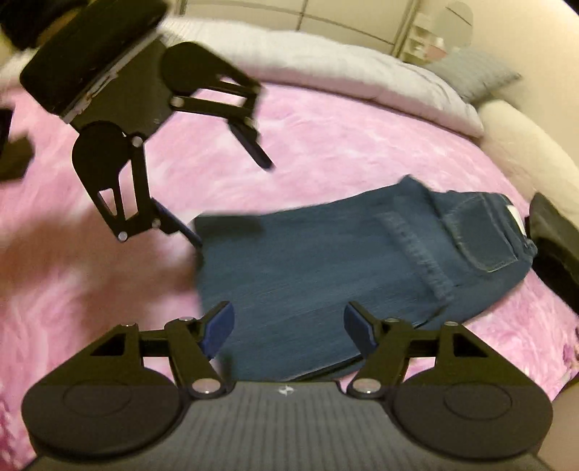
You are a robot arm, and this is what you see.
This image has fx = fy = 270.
[INFO] d(the white duvet at 362,73, the grey pillow at 477,73) (centimeters): 80.6
[INFO] range pixel 186,47 to pixel 226,455 (centimeters): 22.1
[INFO] the grey pillow at 477,73 camera distance (centimeters): 85.2
[INFO] lens-to-white duvet at 362,73 distance (centimeters): 68.2
